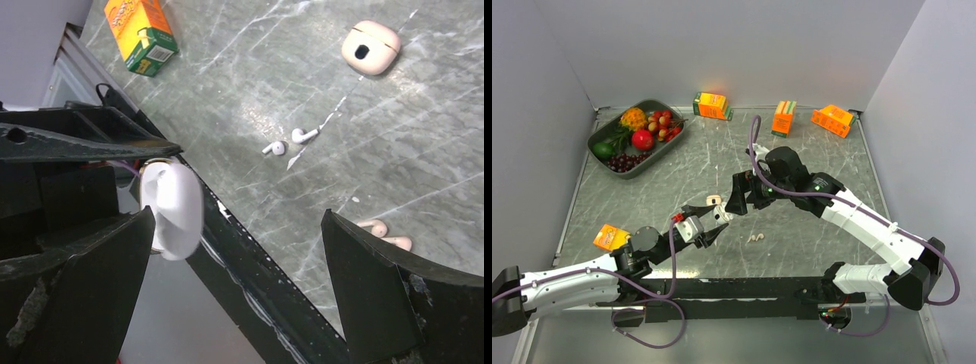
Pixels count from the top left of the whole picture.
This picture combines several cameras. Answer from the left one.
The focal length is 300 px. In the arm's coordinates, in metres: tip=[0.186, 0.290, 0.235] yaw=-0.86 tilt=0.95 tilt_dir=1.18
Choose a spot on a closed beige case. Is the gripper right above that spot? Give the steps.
Closed beige case: at (371, 47)
Spot straight below the gripper: (350, 186)
Gap right in the picture ≈ 0.023 m
Gap up in the picture ≈ 0.142 m
Picture right, in the arm's axes = (cos(yaw), sin(yaw)) = (cos(-0.86), sin(-0.86)) = (0.652, -0.758)
Picture up, in the arm's axes = (-sin(yaw), cos(yaw)) = (0.758, 0.652)
Move = gap right × picture right + gap up × picture up = 0.023 × (0.652, -0.758) + 0.142 × (0.758, 0.652) = (0.123, 0.075) m
Target = tip + move = (0.186, 0.290) + (0.123, 0.075) = (0.309, 0.365) m
Distance to move = √(0.123² + 0.075²) = 0.144 m
Lined up (within 0.02 m)? 0.144 ≥ 0.02, so no
